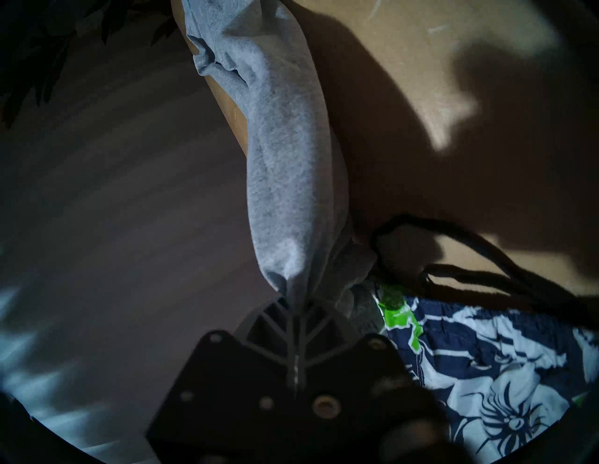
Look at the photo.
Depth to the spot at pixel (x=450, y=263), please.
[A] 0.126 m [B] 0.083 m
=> [A] 0.126 m
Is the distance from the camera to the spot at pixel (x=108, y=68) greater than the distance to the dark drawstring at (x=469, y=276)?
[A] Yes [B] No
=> [A] Yes
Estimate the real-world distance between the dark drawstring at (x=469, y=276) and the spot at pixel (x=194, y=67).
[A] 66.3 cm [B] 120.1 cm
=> [B] 120.1 cm
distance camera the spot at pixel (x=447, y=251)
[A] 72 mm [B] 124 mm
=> [B] 124 mm
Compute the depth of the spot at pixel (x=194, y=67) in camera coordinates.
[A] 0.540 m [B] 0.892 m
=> [B] 0.892 m
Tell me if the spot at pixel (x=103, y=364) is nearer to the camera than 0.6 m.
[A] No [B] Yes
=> [A] No
